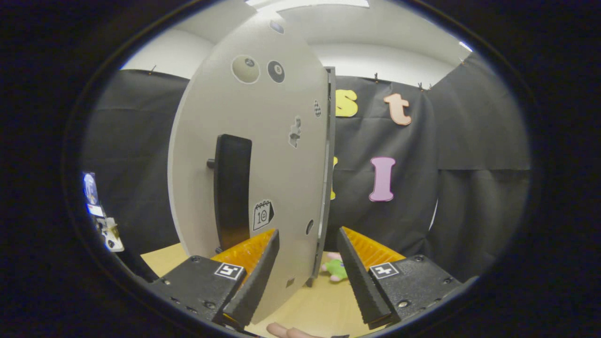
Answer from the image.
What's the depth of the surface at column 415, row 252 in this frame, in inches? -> 30.8in
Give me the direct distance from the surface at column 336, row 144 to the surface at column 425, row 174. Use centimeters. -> 62.8cm
